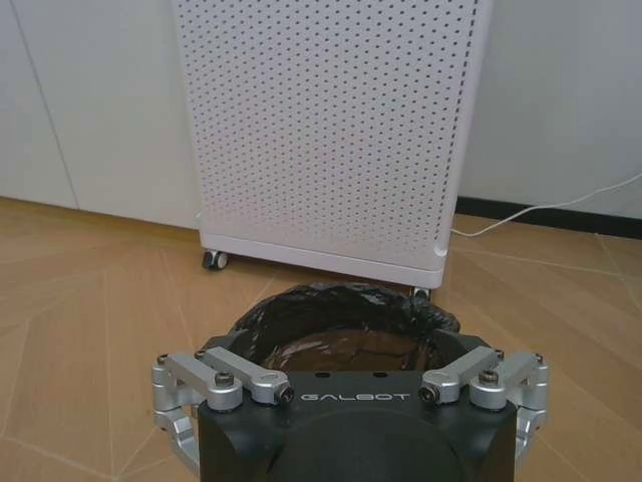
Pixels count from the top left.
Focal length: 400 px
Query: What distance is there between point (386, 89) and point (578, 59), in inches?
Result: 26.1 inches.
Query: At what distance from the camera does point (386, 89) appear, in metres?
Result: 0.657 metres.
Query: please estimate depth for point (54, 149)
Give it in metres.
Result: 1.013 metres.
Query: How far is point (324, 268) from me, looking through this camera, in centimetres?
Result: 86.3 centimetres.
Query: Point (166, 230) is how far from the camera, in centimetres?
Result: 113.9 centimetres.
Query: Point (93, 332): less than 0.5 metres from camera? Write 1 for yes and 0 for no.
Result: 0
